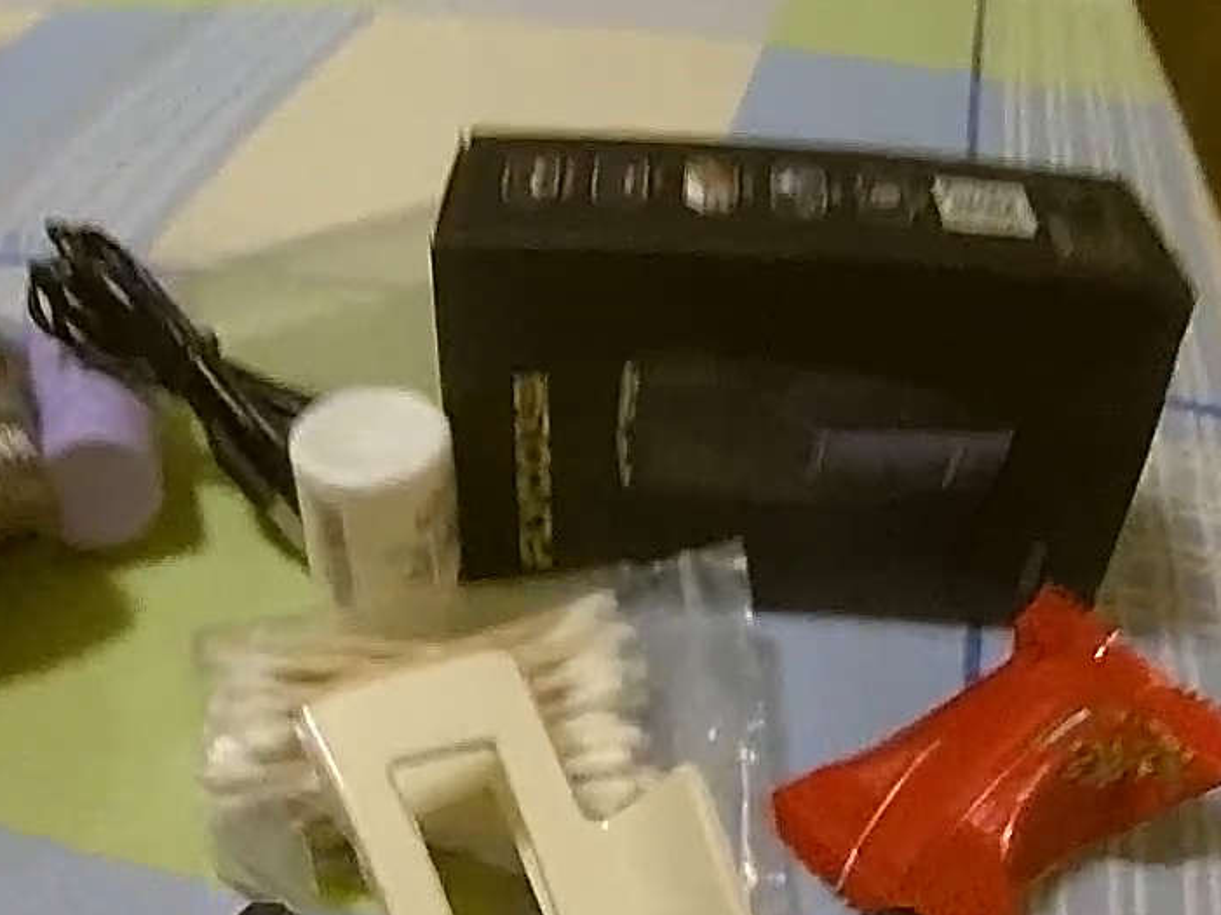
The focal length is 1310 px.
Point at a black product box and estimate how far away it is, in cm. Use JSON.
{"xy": [875, 368], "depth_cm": 21.1}
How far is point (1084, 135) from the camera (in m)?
0.387
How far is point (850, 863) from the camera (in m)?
0.199
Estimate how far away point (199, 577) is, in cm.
25.4
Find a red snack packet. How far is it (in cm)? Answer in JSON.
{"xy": [1068, 746], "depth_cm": 19.4}
